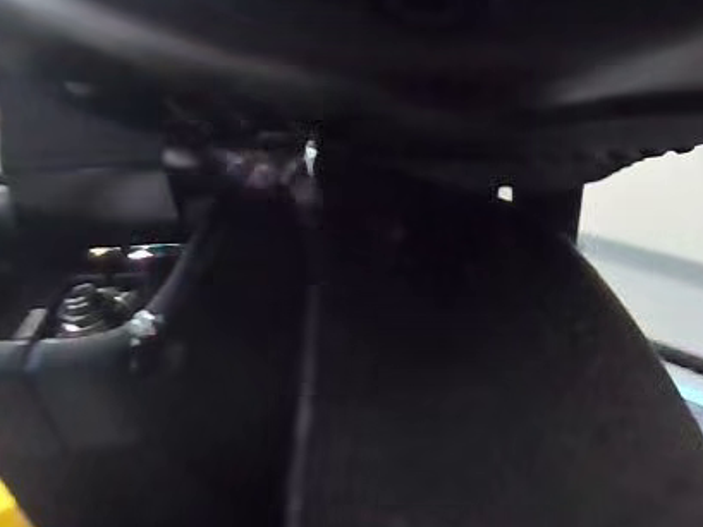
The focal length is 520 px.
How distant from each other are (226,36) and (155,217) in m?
0.022

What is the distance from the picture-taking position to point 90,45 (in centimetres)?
5.2

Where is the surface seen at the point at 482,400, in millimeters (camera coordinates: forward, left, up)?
(53, -14, -14)

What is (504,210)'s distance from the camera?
70 mm

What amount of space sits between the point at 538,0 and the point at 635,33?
11 millimetres

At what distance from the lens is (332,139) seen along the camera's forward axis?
61 millimetres

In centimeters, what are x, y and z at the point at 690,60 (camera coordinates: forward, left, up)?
(5.4, -3.6, 2.2)

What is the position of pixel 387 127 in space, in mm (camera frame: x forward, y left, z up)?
(57, -4, 15)

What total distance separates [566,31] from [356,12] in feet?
0.070

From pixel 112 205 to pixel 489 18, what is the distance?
0.151 feet

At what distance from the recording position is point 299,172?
0.064 metres

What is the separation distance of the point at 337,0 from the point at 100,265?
1.59 inches

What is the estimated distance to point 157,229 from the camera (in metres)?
0.063

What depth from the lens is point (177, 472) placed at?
2.14 inches

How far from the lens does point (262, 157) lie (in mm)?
62

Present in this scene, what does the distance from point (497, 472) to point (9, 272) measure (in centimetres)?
5.9

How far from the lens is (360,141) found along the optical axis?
6.0 centimetres

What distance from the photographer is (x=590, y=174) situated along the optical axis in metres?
0.069
